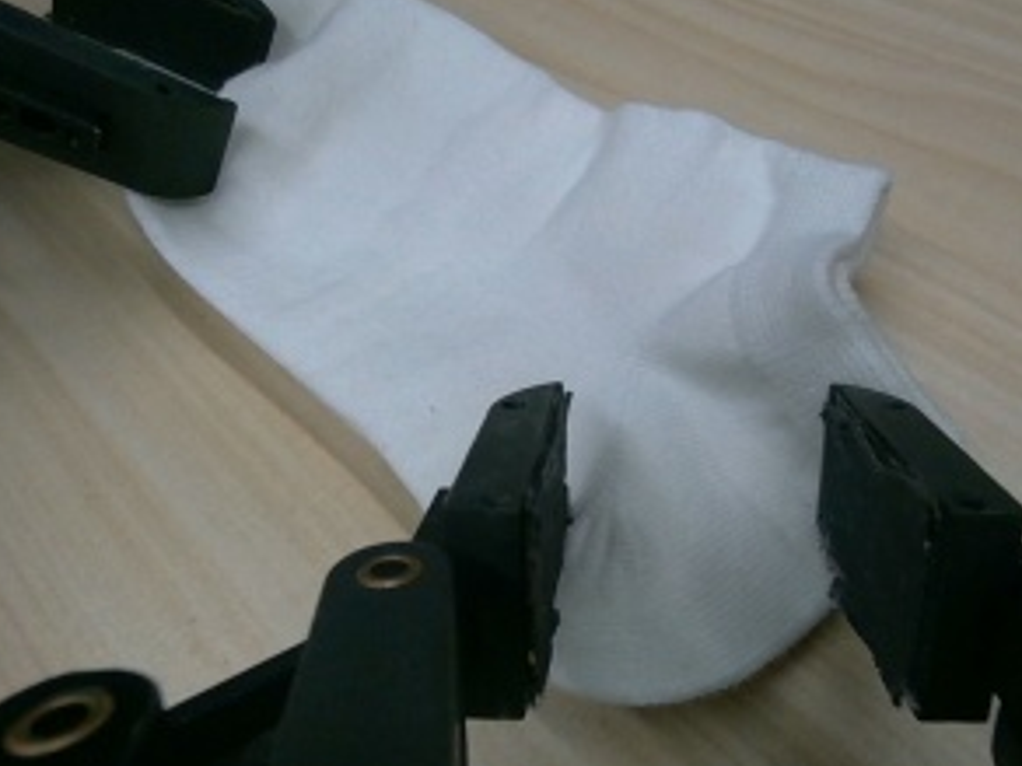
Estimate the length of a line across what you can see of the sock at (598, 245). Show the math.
Physical span ~ 7.7 cm
Edge pixels: (379, 450), (728, 126)
Apparent span = sqrt((728 - 379)**2 + (450 - 126)**2) = 476 px
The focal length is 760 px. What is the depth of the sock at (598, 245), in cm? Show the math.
Depth = focal length * physical span / apparent span = 760 * 7.7 / 476 = 12.3 cm
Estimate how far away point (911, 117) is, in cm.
15.4
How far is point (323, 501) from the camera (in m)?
0.127
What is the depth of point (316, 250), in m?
0.146
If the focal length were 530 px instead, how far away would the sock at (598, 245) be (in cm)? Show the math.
Depth = focal length * physical span / apparent span = 530 * 7.7 / 476 = 8.6 cm
